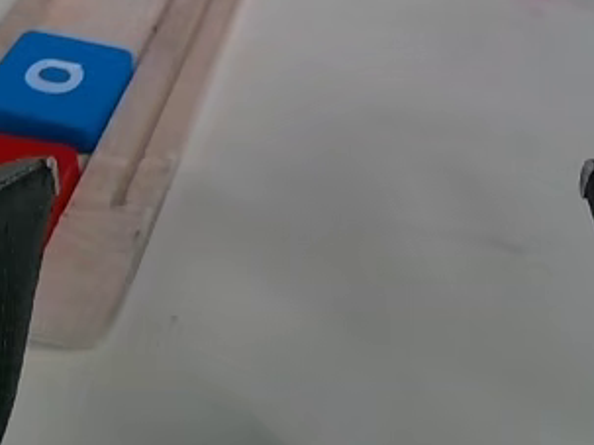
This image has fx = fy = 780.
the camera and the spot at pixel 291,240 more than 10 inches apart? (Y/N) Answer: N.
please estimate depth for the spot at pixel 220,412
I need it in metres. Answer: 0.143 metres.
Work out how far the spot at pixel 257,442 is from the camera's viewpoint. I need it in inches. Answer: 5.5 inches.
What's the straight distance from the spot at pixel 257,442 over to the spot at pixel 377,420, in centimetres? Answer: 2.2 centimetres.
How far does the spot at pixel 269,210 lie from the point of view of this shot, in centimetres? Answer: 17.5 centimetres.
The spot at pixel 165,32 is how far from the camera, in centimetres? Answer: 21.4 centimetres.
